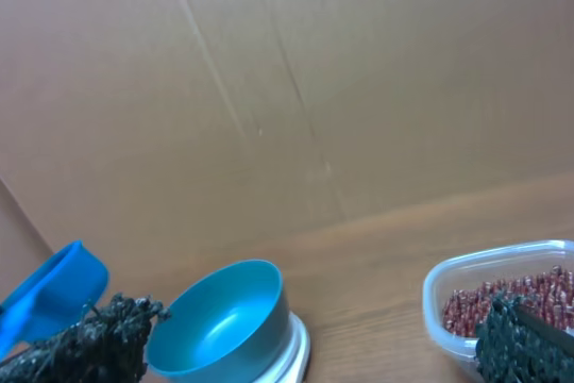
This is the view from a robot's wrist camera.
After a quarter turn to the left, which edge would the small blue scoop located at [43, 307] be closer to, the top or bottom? Bottom
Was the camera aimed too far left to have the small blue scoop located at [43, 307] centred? No
